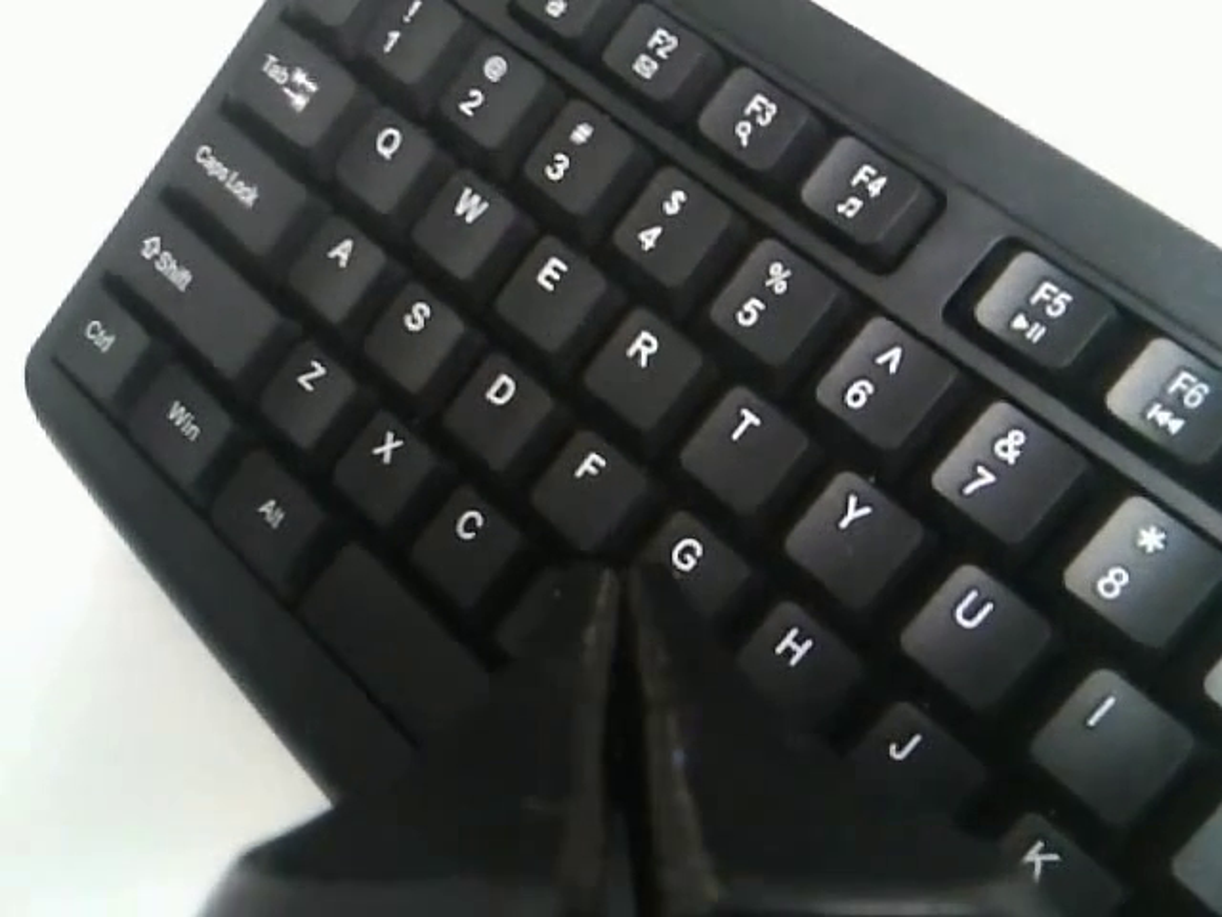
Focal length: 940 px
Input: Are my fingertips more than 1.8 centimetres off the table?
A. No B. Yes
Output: B.
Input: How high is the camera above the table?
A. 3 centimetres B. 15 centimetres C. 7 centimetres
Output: B.
